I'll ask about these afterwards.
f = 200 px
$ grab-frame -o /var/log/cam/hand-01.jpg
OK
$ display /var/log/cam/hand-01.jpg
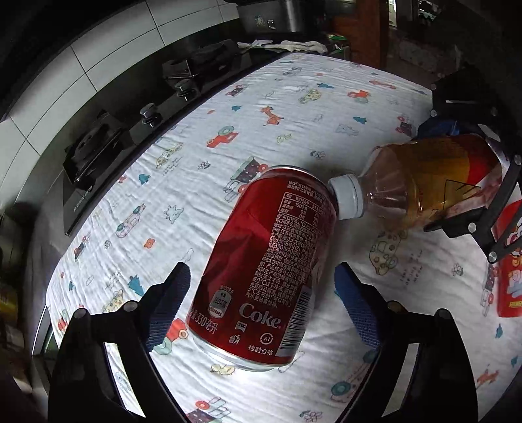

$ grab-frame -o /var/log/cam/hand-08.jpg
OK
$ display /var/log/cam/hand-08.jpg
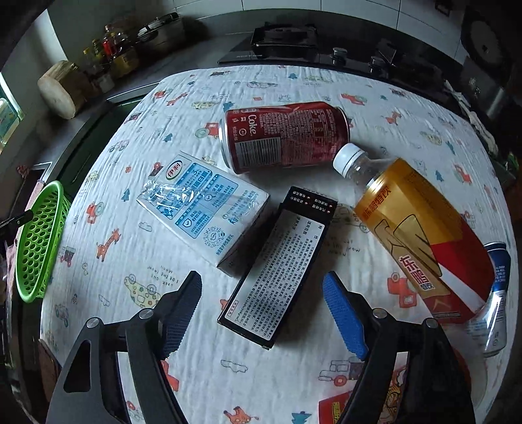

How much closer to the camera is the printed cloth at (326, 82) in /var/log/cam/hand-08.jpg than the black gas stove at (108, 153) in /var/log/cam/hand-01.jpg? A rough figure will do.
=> 3 inches
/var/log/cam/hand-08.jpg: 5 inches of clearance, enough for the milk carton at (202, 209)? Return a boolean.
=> true
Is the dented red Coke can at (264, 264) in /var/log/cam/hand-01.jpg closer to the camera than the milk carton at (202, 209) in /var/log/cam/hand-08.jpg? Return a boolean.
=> true
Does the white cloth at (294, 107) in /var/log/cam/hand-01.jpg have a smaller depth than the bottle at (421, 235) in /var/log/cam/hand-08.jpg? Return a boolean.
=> false
